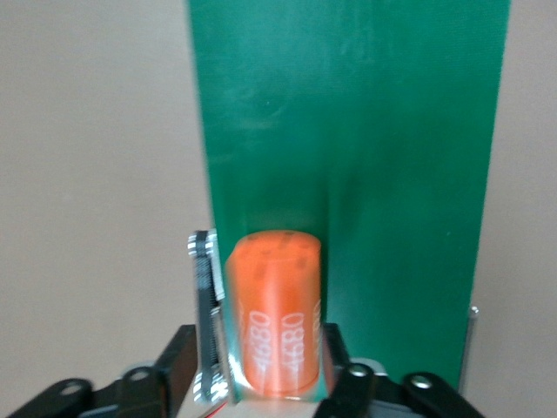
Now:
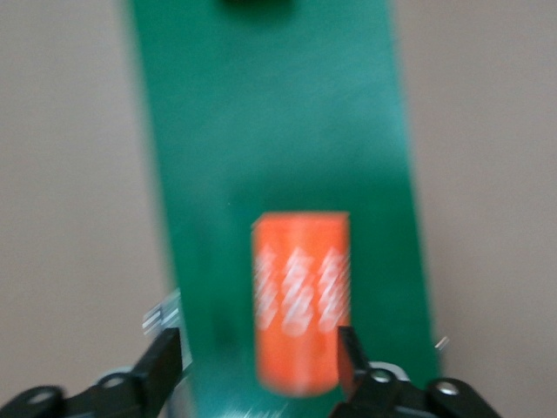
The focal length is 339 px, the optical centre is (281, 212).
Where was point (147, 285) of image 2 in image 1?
[192, 204]
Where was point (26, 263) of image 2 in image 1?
[79, 169]
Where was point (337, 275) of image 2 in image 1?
moved
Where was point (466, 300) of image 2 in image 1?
[511, 260]
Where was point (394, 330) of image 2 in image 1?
[436, 289]
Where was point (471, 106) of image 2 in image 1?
out of view
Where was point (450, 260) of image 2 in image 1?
[506, 220]
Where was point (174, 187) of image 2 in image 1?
[231, 117]
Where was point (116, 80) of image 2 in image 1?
out of view
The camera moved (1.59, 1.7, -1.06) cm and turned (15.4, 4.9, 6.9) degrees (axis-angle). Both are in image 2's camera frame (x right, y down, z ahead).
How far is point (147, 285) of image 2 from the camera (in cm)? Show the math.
Match in image 1: (192, 204)
Lens distortion: small
Without the rotation = (192, 204) rotated by (-15.4, -4.9, -6.9) degrees = (162, 311)
Shift in y = 311 - 285 = 26 px
Pixels from centre = 311 - 212 = 99 px
Depth = (focal length · move down - pixels from centre · move ahead) / shift = (339 · 1.7 - 99 · (-1.06)) / 26 = (576.3 - (-104.94)) / 26 = 681.24 / 26 = 26.2 cm
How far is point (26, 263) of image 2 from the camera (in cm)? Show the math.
Match in image 1: (79, 169)
Lens distortion: small
Without the rotation = (79, 169) rotated by (-15.4, -4.9, -6.9) degrees = (36, 289)
Shift in y = 289 - 263 = 26 px
Pixels from centre = 289 - 212 = 77 px
Depth = (focal length · move down - pixels from centre · move ahead) / shift = (339 · 1.7 - 77 · (-1.06)) / 26 = (576.3 - (-81.62)) / 26 = 657.92 / 26 = 25.3 cm
